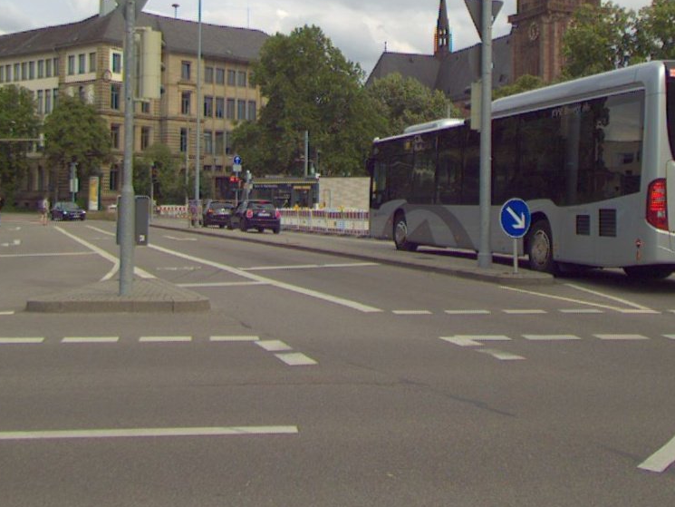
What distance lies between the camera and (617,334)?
8675 mm

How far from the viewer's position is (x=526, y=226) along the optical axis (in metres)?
16.3

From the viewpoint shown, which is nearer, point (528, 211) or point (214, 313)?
point (214, 313)

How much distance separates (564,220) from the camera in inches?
569

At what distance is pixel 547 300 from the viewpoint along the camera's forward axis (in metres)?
11.0

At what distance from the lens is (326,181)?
171ft

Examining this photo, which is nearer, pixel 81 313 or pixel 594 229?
pixel 81 313

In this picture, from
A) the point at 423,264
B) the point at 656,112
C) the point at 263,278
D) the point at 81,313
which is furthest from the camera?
the point at 423,264

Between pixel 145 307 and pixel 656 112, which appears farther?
pixel 656 112

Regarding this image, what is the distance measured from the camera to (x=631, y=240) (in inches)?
502

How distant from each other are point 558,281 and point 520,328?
183 inches

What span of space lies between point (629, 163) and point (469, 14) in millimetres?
4522

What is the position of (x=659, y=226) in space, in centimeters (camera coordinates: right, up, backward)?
(433, 37, -1226)

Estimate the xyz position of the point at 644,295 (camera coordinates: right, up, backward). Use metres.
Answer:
(3.94, -0.49, -11.78)

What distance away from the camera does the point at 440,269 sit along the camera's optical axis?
49.0ft

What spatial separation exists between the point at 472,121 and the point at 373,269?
3.16m

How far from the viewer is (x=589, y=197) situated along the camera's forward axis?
14.1 metres

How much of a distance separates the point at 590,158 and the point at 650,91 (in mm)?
1917

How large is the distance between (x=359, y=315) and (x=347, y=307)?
52 centimetres

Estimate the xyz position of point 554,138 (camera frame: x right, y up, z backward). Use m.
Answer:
(3.75, 1.93, -15.55)

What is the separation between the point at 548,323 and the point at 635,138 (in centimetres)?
501

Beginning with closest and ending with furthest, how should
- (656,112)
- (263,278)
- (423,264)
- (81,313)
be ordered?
(81,313), (656,112), (263,278), (423,264)

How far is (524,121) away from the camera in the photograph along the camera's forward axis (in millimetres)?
16917
